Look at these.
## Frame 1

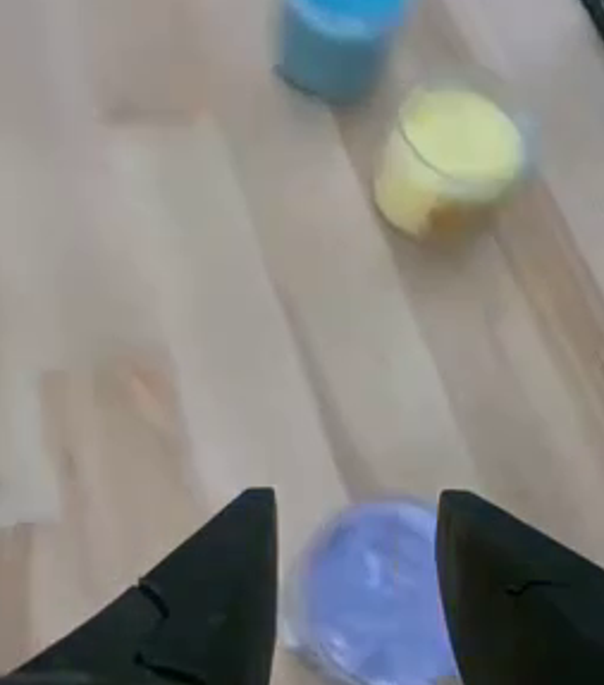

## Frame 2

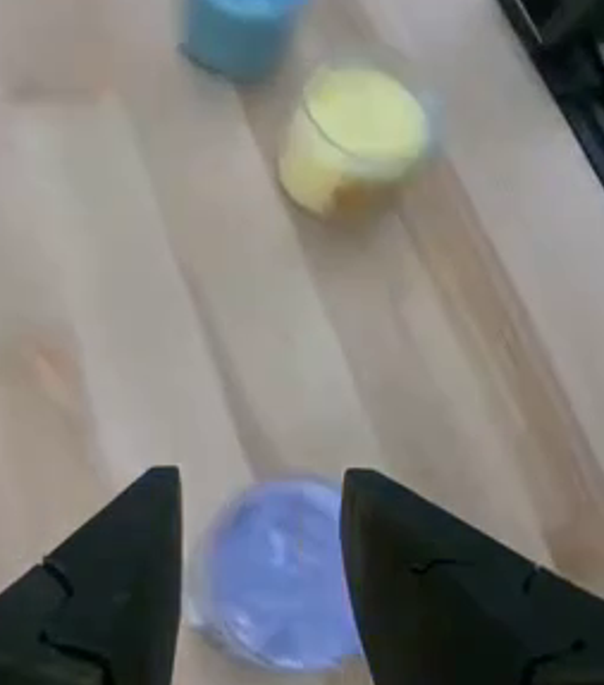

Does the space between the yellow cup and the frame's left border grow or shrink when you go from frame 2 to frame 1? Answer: Grow
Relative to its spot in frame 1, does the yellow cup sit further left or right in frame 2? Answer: Left
